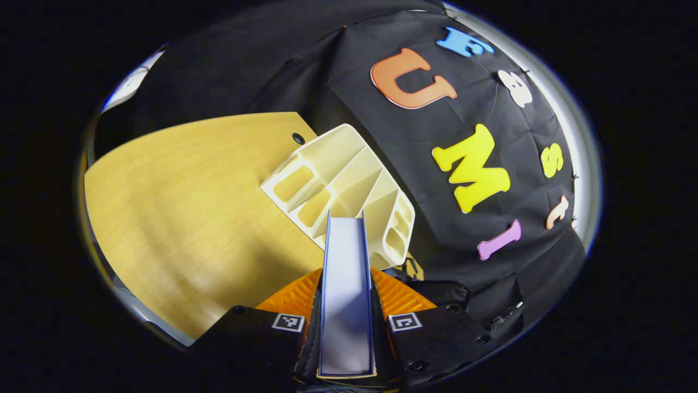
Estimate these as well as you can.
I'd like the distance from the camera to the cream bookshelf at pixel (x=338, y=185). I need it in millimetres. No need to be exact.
492 mm
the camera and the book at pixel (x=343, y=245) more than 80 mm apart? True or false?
True
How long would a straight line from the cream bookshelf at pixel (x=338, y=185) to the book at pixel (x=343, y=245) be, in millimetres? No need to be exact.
363 mm
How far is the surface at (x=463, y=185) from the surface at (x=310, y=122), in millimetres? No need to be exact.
699 mm
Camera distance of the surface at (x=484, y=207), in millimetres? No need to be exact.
602 mm
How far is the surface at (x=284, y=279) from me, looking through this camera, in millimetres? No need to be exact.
262 mm
